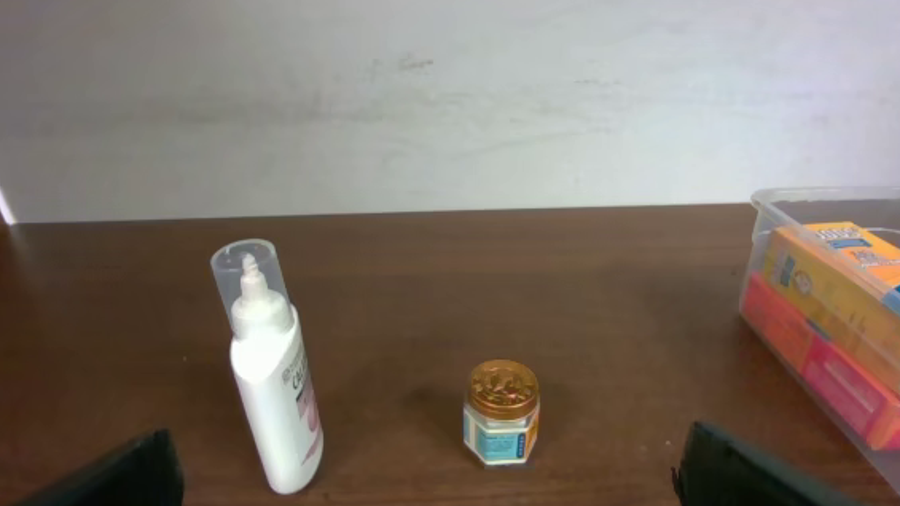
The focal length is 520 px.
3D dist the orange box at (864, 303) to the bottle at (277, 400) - 33 cm
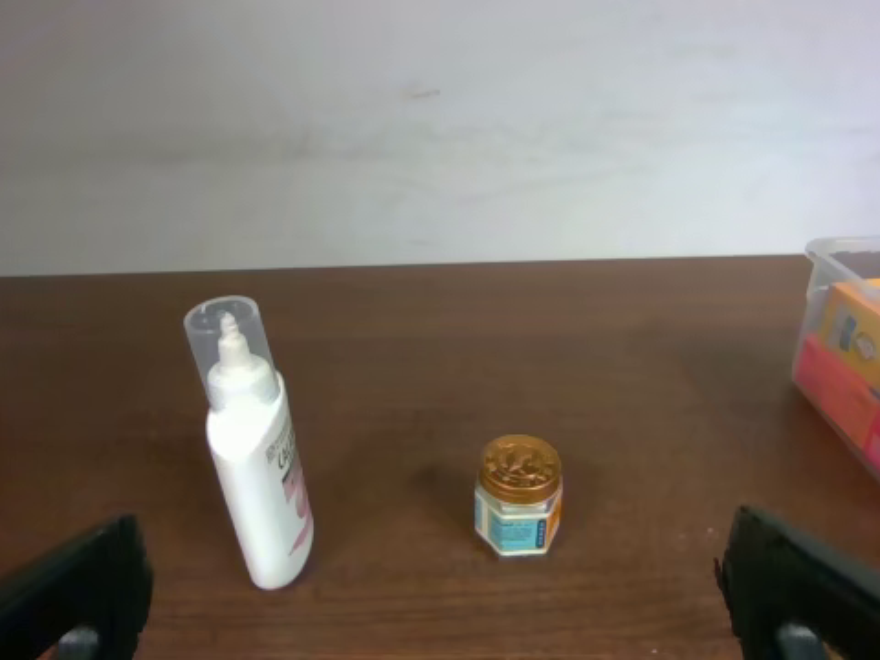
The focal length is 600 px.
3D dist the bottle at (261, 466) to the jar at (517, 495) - 12 cm
